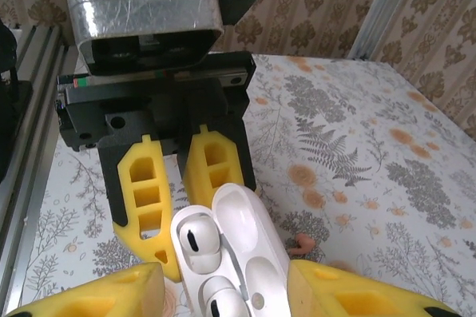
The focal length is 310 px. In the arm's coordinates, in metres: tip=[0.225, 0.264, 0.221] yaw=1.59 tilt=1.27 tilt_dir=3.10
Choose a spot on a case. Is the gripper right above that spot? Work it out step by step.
Case: at (240, 262)
Spot straight below the gripper: (212, 310)
Offset right in the picture ≈ 0.008 m
Offset up in the picture ≈ 0.015 m
Picture right, in the arm's axes = (cos(yaw), sin(yaw)) = (cos(1.59), sin(1.59)) = (-0.019, 1.000)
Picture up, in the arm's axes = (-sin(yaw), cos(yaw)) = (-1.000, -0.019)
Move = offset right × picture right + offset up × picture up = 0.008 × (-0.019, 1.000) + 0.015 × (-1.000, -0.019) = (-0.015, 0.008) m
Goal = tip + move = (0.225, 0.264) + (-0.015, 0.008) = (0.210, 0.272) m
Distance to move = √((-0.015)² + 0.008²) = 0.017 m
Lined up (within 0.02 m)? 0.017 < 0.02, so yes
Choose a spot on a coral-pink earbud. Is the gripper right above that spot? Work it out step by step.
Coral-pink earbud: at (304, 243)
Spot straight below the gripper: (212, 310)
Offset right in the picture ≈ 0.126 m
Offset up in the picture ≈ 0.142 m
Picture right, in the arm's axes = (cos(yaw), sin(yaw)) = (cos(1.59), sin(1.59)) = (-0.019, 1.000)
Picture up, in the arm's axes = (-sin(yaw), cos(yaw)) = (-1.000, -0.019)
Move = offset right × picture right + offset up × picture up = 0.126 × (-0.019, 1.000) + 0.142 × (-1.000, -0.019) = (-0.144, 0.123) m
Goal = tip + move = (0.225, 0.264) + (-0.144, 0.123) = (0.081, 0.387) m
Distance to move = √((-0.144)² + 0.123²) = 0.189 m
Lined up (within 0.02 m)? 0.189 ≥ 0.02, so no
